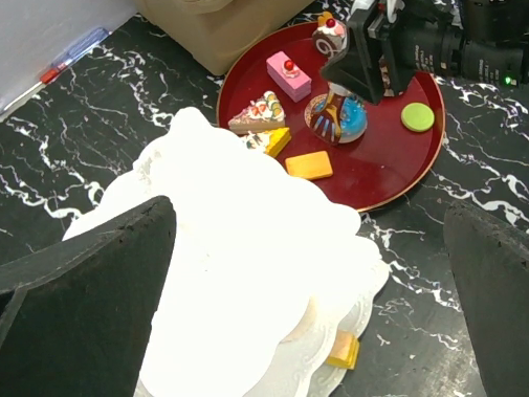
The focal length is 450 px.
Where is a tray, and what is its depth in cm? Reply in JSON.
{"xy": [380, 163], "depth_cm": 59.0}
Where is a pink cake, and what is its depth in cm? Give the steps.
Position in the image: (294, 82)
Opposite edges: (270, 58), (307, 95)
Apparent size = √((307 − 270)² + (95 − 58)²) = 52 px
Real size ≈ 7.2 cm
Depth = focal length × real size / apparent size = 450 × 7.2 / 52 = 62.3 cm
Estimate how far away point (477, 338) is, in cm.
12.0
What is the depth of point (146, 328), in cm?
12.4
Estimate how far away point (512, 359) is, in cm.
9.8
